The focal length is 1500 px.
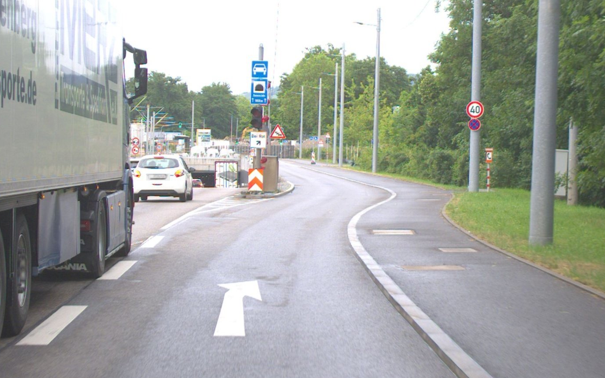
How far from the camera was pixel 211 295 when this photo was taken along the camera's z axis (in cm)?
1557

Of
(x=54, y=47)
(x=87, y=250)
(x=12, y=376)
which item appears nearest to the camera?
(x=12, y=376)

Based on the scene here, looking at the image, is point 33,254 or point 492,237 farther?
point 492,237

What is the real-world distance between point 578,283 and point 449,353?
5660 mm

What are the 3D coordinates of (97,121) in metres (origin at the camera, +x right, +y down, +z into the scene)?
(-2.13, -0.70, 15.54)

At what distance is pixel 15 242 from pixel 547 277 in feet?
26.0

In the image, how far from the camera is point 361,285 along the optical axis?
16999 millimetres

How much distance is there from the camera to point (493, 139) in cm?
6401

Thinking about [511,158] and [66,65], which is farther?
[511,158]

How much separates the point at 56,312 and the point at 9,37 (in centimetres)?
413

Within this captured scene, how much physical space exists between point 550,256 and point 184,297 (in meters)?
6.16

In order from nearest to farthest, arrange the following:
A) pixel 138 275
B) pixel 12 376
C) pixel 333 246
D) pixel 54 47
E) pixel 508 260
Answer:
pixel 12 376, pixel 54 47, pixel 138 275, pixel 508 260, pixel 333 246

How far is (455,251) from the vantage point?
2148 centimetres

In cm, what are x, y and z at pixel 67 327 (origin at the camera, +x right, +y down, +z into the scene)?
(-200, 117, 1275)

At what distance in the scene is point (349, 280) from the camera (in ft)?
58.1

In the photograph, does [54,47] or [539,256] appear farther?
[539,256]

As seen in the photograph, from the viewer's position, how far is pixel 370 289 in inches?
653

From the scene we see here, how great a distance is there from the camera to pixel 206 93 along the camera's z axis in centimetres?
5221

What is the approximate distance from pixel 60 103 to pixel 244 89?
3933 centimetres

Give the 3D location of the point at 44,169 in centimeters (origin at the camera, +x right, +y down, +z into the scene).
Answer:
(-208, -15, 1201)

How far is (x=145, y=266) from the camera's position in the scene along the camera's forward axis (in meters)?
19.6

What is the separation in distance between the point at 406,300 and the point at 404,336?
2.46 meters

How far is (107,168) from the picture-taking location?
1658 centimetres
